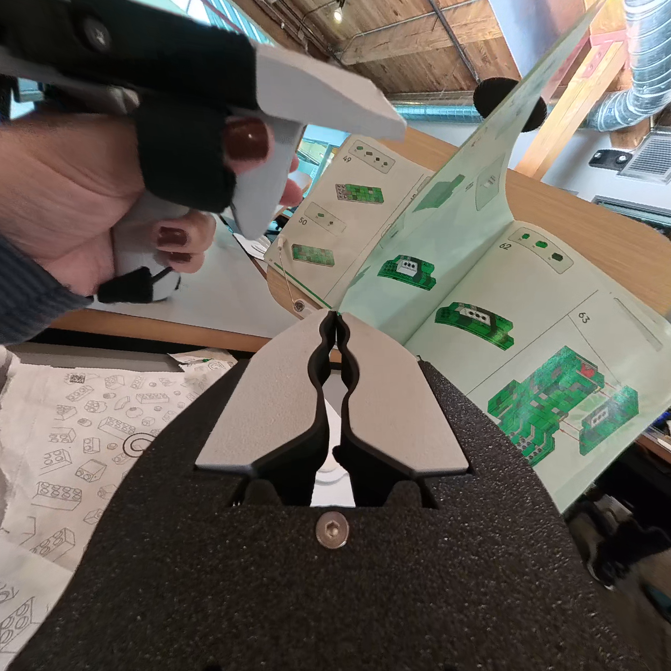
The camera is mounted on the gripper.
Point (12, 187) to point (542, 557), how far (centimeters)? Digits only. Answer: 17.1
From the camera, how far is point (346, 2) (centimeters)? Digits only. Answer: 386.1
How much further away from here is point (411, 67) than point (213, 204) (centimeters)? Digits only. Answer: 430.8
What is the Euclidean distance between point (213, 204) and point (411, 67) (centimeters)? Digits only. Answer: 610.3
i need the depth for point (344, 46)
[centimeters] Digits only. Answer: 468.3
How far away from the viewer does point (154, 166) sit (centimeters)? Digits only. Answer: 9.0
